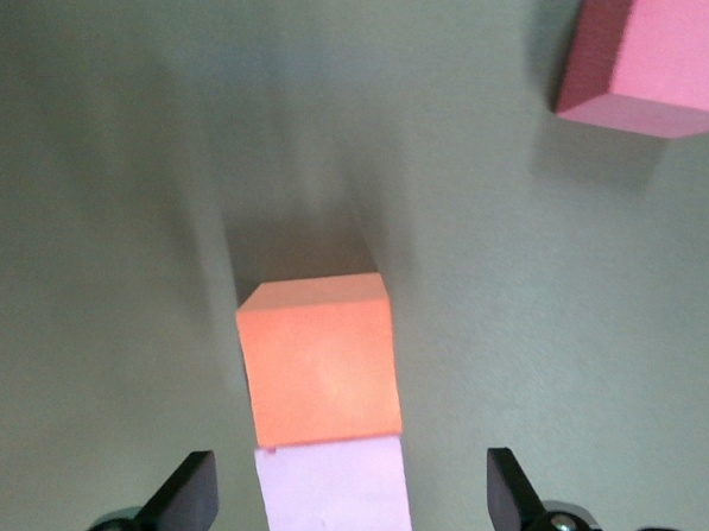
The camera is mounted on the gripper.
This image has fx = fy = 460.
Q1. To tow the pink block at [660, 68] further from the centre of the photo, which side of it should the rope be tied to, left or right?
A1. Right

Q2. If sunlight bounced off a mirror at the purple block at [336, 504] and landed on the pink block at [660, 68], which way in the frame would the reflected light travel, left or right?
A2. Right

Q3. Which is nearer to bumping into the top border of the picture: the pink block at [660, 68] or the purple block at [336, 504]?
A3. The pink block

